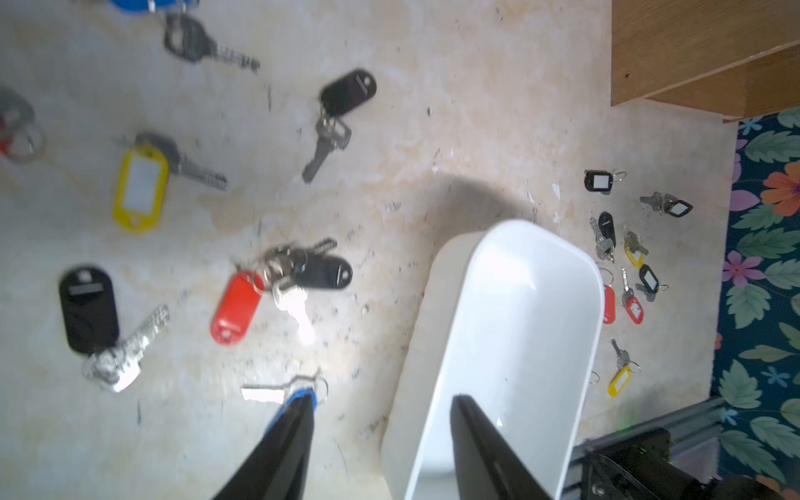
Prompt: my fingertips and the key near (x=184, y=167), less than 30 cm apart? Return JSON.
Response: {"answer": true}

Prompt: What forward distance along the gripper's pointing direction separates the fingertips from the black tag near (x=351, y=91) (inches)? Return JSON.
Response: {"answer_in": 7.1}

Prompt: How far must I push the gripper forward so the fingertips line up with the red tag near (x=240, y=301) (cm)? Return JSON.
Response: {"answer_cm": 9.4}

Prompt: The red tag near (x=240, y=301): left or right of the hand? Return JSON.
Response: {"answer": "left"}

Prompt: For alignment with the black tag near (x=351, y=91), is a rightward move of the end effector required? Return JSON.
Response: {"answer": false}

